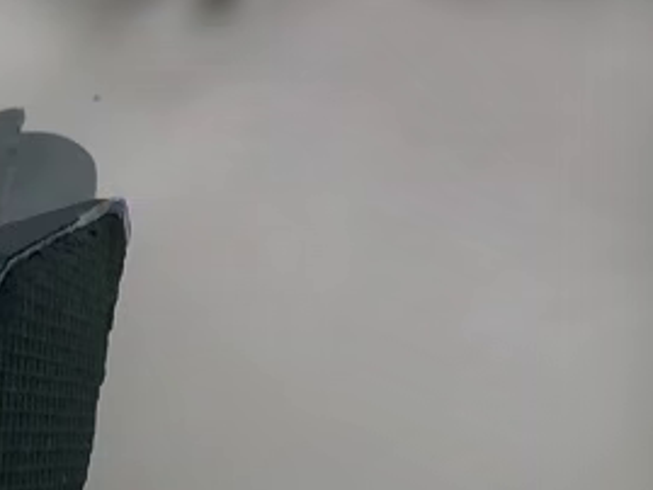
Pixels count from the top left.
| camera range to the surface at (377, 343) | 24.6 centimetres |
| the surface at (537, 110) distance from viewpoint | 30.1 centimetres |
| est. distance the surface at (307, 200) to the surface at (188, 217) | 3.5 centimetres |
